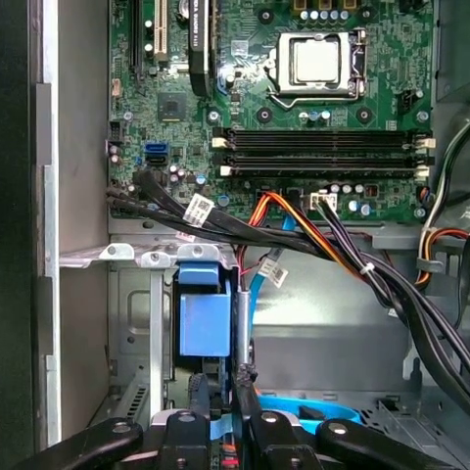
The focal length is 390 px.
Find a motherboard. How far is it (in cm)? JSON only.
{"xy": [244, 98], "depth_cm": 29.4}
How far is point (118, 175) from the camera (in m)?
0.30
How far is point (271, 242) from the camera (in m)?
0.25
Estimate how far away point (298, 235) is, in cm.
25.0
